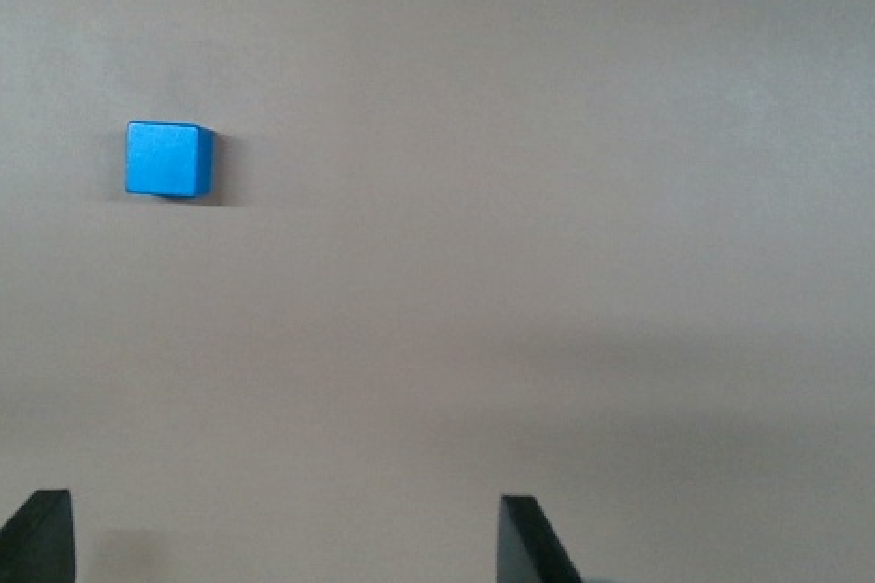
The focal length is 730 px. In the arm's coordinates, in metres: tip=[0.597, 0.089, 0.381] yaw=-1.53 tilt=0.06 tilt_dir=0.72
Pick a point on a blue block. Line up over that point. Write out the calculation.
Blue block: at (169, 157)
Where the gripper would land: (342, 294)
Gap right in the picture ≈ -0.115 m
Gap up in the picture ≈ 0.101 m
Picture right, in the arm's axes = (cos(yaw), sin(yaw)) = (cos(-1.53), sin(-1.53)) = (0.041, -0.999)
Picture up, in the arm's axes = (-sin(yaw), cos(yaw)) = (0.999, 0.041)
Move = gap right × picture right + gap up × picture up = -0.115 × (0.041, -0.999) + 0.101 × (0.999, 0.041) = (0.096, 0.119) m
New position = tip + move = (0.597, 0.089) + (0.096, 0.119) = (0.693, 0.208) m
Length of the move = √(0.096² + 0.119²) = 0.153 m
Lined up before moving (within 0.02 m)? 0.153 ≥ 0.02, so no
